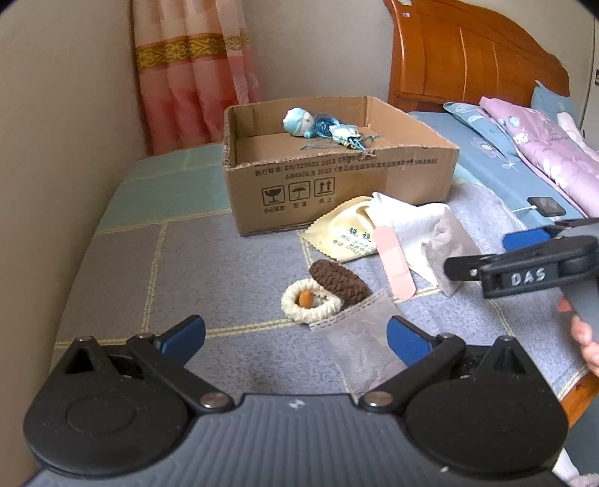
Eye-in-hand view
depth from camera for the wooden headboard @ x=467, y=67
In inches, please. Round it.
35 inches
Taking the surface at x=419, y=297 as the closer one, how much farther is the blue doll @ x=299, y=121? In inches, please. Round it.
7 inches
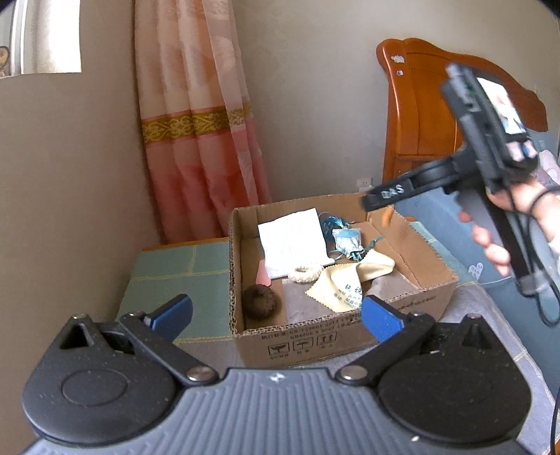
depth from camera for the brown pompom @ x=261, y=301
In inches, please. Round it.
12 inches
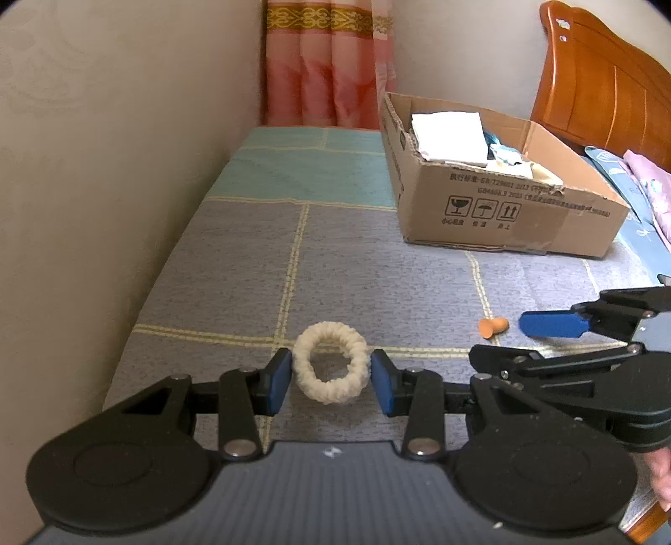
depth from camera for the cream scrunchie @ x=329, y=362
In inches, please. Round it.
7 inches
